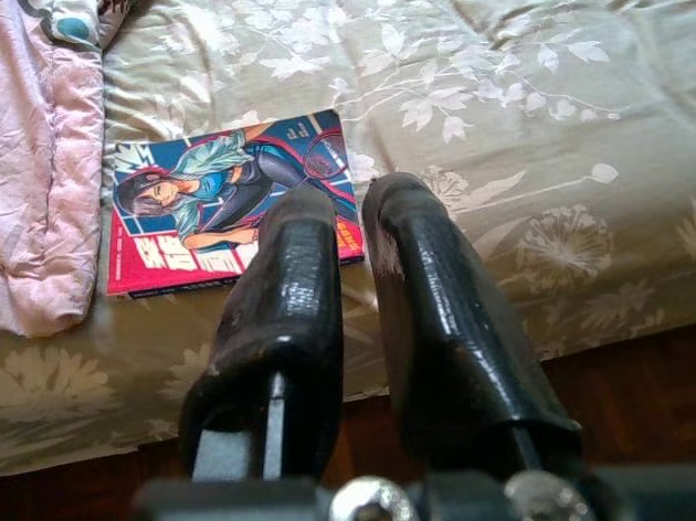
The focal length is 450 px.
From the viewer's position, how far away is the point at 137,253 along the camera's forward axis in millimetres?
356

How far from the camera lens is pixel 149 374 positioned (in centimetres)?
36.2

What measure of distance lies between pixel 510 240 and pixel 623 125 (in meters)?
0.161

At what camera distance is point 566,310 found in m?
0.423

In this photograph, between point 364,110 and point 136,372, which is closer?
point 136,372

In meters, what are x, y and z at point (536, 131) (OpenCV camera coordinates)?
(0.172, -0.117, 0.406)

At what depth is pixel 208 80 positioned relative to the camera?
450 millimetres

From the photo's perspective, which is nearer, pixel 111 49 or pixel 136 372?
pixel 136 372

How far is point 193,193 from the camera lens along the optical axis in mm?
378

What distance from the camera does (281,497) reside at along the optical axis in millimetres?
51

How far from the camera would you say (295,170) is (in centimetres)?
38.4

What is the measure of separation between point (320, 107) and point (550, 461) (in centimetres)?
40.8

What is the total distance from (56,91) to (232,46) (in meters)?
0.175

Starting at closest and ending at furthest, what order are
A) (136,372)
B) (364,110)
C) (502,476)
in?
(502,476) < (136,372) < (364,110)

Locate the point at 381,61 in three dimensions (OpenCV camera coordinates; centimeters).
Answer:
(3.4, -20.4, 45.4)

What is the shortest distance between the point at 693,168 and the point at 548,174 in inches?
4.85

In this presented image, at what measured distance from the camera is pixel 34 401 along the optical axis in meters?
0.361

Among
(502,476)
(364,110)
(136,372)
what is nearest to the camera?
(502,476)

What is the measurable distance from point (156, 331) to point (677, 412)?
83.1 centimetres

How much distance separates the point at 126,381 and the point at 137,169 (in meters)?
0.180

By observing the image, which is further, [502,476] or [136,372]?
[136,372]

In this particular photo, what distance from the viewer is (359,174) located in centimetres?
39.5

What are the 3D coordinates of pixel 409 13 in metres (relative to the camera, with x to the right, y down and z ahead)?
(0.067, -0.270, 0.485)
